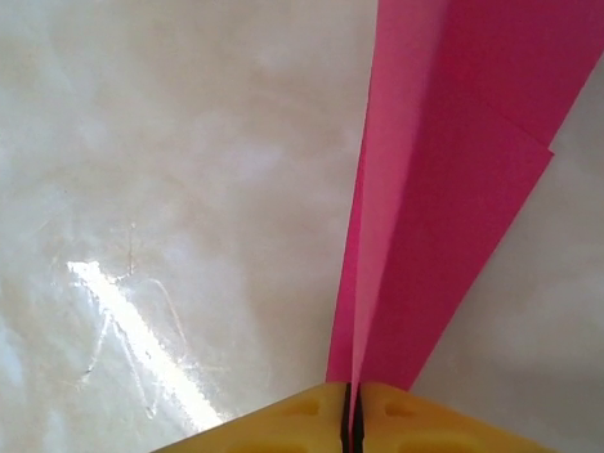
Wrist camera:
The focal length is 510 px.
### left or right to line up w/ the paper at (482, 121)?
Right

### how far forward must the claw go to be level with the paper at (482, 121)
38 millimetres

